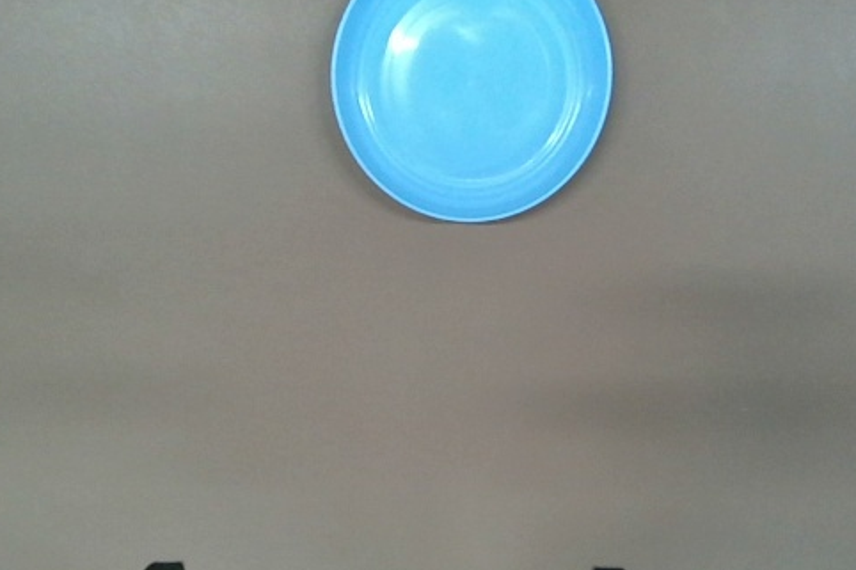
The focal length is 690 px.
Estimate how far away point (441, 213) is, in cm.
53.0
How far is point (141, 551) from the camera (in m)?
0.649
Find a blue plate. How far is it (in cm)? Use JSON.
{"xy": [473, 55], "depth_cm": 50.3}
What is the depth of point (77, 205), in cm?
54.9
